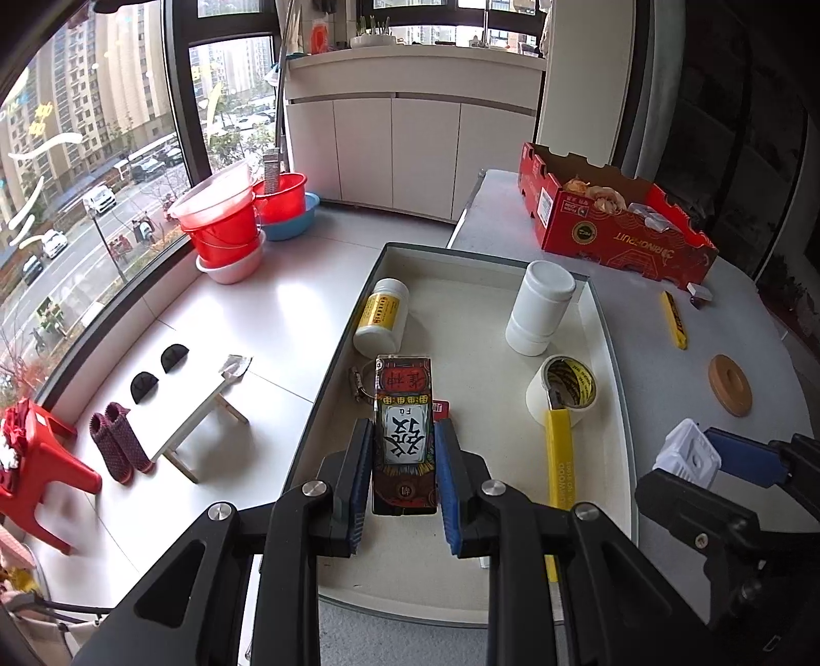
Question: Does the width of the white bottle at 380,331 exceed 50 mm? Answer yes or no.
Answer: no

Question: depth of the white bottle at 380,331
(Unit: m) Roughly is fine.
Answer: 0.22 m

